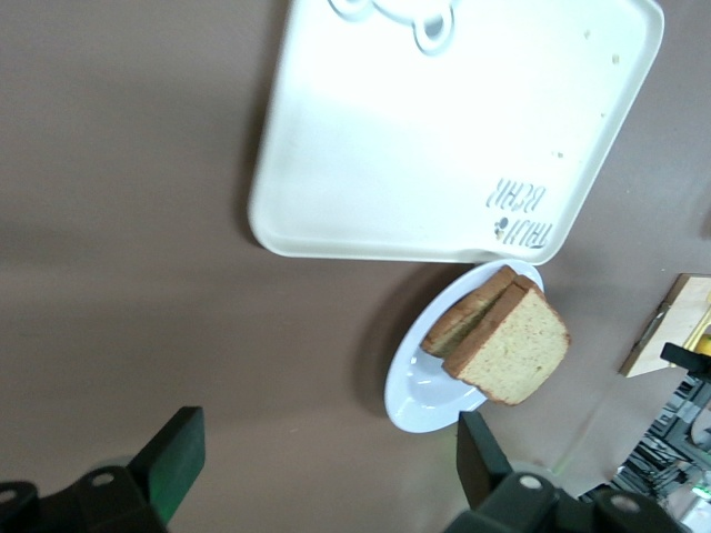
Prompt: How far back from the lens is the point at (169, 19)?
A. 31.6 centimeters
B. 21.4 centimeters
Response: B

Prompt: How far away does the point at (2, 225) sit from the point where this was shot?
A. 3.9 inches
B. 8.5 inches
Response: B

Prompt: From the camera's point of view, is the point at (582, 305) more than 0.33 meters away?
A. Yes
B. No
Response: A

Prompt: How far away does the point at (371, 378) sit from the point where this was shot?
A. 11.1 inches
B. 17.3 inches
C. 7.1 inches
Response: B

